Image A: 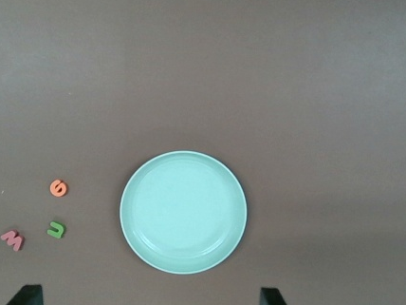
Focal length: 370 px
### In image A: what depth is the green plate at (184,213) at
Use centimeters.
59.2 centimetres.

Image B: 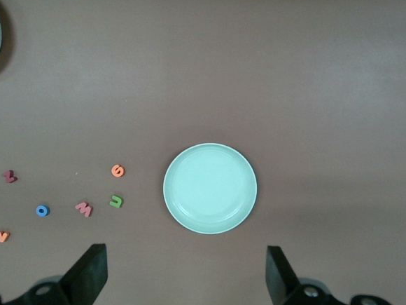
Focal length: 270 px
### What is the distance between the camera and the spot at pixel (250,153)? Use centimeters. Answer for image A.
59.2 centimetres.

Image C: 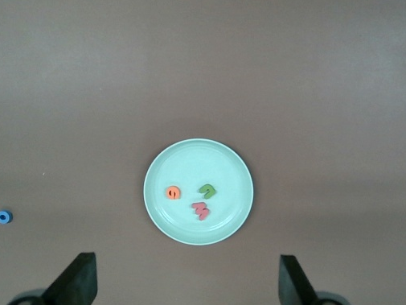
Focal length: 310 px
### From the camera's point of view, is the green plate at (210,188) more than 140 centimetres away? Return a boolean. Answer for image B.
False

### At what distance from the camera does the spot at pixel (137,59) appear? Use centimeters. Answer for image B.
56.6 centimetres.

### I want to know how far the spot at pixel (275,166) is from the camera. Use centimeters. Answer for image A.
59.7 centimetres.

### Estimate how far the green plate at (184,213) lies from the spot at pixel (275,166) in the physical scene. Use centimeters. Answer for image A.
16.4 centimetres.

